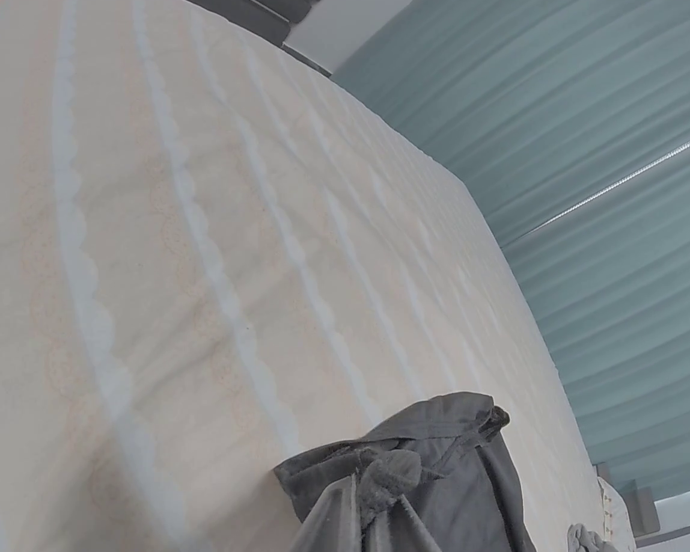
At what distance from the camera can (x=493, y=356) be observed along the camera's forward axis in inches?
19.18

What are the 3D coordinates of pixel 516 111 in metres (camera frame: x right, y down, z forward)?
(0.866, -0.885, 1.417)

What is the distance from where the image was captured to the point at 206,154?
0.753 feet

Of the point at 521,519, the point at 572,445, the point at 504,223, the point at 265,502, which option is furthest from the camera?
the point at 504,223

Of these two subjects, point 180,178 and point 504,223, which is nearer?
point 180,178

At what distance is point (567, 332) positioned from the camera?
1.327 m

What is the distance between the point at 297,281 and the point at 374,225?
0.560ft

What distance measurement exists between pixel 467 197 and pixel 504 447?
1.069m

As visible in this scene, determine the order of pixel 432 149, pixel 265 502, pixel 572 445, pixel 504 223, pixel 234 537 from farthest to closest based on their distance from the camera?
pixel 432 149
pixel 504 223
pixel 572 445
pixel 265 502
pixel 234 537

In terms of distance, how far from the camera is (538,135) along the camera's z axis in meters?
1.363

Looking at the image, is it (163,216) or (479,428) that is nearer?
(163,216)

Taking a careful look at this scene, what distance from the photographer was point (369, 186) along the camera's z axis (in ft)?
1.425

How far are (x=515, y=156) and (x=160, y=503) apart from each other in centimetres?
179.3

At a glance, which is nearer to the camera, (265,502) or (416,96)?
(265,502)

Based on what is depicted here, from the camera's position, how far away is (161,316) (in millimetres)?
148

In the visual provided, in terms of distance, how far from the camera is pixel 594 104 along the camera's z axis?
117.8 centimetres

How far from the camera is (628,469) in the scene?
1.073 m

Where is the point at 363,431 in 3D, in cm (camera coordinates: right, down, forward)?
(1.2, 11.1, 20.6)

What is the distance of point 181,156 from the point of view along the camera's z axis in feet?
0.691

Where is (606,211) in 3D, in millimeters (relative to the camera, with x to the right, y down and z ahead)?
(1220, -354, 1196)

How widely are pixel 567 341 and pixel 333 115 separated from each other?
60.10 inches

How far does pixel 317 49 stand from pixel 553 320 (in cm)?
220.2

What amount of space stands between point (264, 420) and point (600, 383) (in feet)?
5.762
